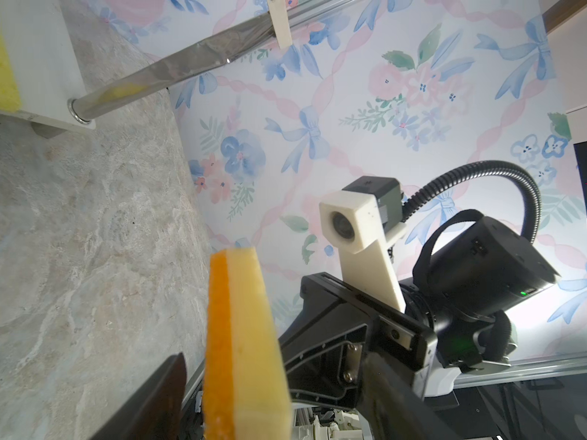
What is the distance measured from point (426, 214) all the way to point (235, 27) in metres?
0.63

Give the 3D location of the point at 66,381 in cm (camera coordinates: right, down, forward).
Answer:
(-27.0, 18.0, 26.7)

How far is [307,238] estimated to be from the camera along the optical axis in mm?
748

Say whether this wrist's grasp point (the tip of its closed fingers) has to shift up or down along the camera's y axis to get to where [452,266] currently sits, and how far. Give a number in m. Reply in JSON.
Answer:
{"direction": "up", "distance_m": 0.019}

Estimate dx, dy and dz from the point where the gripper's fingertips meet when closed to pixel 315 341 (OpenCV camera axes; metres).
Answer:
(0.022, 0.017, 0.059)

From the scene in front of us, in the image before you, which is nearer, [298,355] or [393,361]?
[298,355]

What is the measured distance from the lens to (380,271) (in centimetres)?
17.3

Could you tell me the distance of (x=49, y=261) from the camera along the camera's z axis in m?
0.28

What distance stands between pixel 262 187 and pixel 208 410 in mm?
713

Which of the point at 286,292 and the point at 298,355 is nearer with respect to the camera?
the point at 298,355

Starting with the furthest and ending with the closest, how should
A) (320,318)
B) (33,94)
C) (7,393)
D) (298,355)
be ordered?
(33,94) > (7,393) > (320,318) > (298,355)

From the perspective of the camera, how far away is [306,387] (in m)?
0.16

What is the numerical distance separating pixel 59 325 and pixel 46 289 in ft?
0.14

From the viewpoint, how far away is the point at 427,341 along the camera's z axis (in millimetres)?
153

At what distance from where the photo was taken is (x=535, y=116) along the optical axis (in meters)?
0.65

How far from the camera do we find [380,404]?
0.262ft

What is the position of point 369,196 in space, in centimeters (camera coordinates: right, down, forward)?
(4.4, -1.2, 14.7)

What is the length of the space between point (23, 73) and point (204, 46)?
188mm

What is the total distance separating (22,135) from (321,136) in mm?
616

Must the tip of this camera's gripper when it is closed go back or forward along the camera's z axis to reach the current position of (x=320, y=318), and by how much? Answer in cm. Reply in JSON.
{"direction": "forward", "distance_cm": 7.5}

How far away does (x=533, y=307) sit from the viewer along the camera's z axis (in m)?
0.69

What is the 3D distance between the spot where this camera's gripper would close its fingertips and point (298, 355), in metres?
0.06

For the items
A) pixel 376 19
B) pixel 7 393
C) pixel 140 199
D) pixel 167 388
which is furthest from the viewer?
pixel 376 19

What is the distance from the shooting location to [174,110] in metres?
0.76

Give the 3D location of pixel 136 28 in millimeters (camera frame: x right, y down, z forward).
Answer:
(-373, -423, 564)

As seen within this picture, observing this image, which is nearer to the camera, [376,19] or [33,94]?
[33,94]
